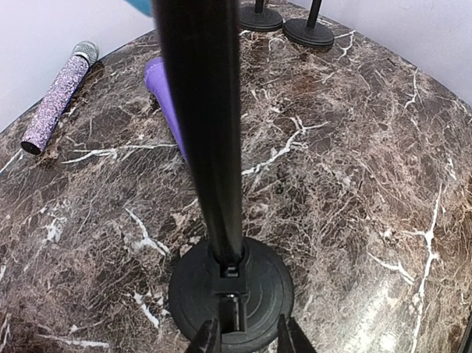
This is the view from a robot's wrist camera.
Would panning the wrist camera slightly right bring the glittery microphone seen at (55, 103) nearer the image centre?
No.

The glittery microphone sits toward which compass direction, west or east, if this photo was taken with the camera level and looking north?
West.

